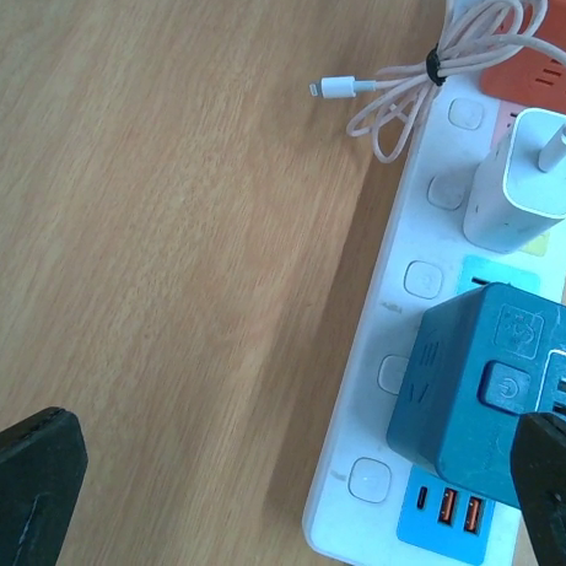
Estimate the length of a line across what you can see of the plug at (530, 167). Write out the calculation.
Physical size ≈ 5.5 cm
Opposite edges: (510, 251), (545, 110)
Size in pixels = √((545 - 510)² + (251 - 110)²) = 145 px
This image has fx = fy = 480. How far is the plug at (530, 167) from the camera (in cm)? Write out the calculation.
Depth = focal length · physical size / size in pixels = 480 · 5.5 / 145 = 18.2 cm
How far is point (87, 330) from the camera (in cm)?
22.7
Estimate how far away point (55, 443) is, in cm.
8.5
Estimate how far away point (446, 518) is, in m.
0.18
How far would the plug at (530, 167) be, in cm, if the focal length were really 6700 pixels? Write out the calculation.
Depth = focal length · physical size / size in pixels = 6700 · 5.5 / 145 = 254.1 cm
